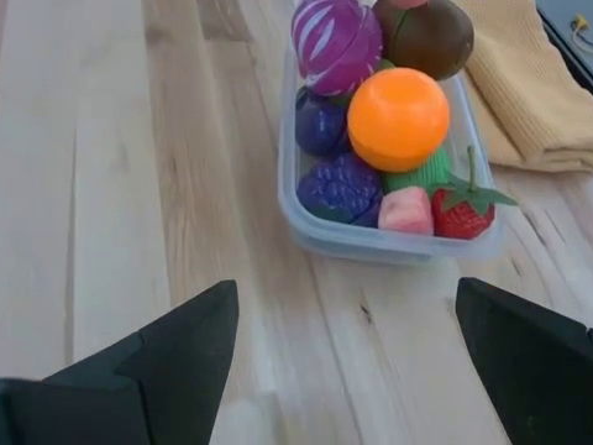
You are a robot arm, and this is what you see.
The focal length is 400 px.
<question>Is it untrue that the strawberry near (x=463, y=202) is not right of the produce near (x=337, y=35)?</question>
<answer>yes</answer>
<question>On the horizontal interval spanning the centers of the produce and the brown kiwi, which end, left or right, is the produce at?</question>
<answer>left</answer>
<question>Would swinging the camera right bring the brown kiwi closer to the middle of the image?</question>
<answer>yes</answer>
